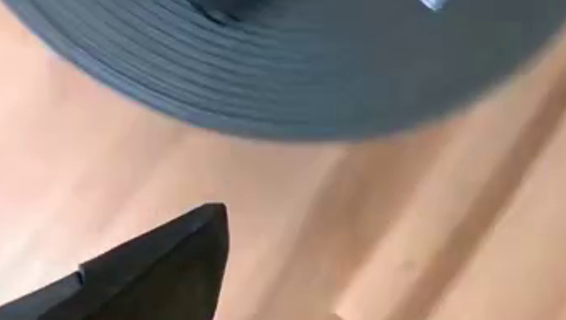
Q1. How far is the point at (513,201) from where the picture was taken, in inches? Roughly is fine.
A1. Around 11 in.

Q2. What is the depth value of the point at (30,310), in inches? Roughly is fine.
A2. Around 3 in.

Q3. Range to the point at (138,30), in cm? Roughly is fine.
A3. Around 27 cm.

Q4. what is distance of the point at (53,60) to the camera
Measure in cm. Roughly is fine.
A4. Around 26 cm.

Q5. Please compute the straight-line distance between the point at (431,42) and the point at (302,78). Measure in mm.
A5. Around 70 mm.

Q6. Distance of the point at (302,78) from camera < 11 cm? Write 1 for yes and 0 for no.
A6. 0

